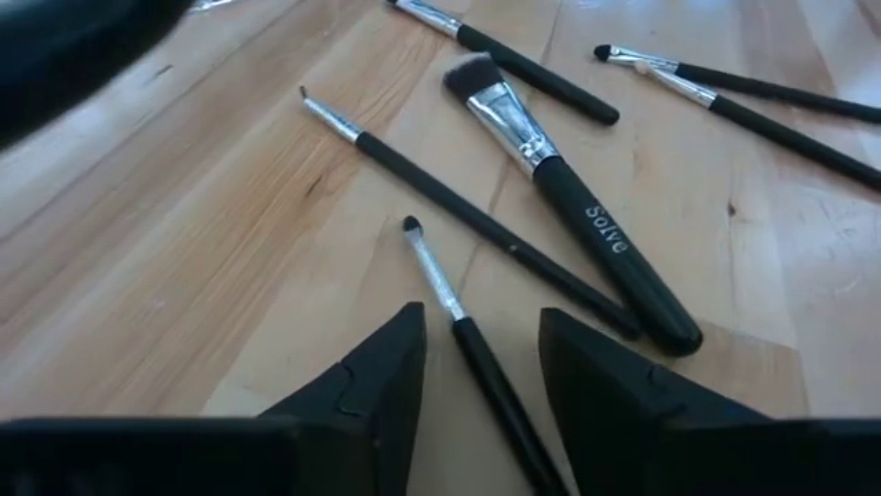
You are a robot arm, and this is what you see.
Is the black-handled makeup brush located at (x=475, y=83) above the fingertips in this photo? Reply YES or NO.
YES.
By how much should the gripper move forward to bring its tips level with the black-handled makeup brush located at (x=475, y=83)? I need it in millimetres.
77 mm.
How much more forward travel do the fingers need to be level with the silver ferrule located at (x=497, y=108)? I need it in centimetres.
6.6 cm.
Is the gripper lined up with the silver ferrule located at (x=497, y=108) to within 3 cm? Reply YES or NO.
NO.
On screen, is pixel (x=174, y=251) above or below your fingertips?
Above.
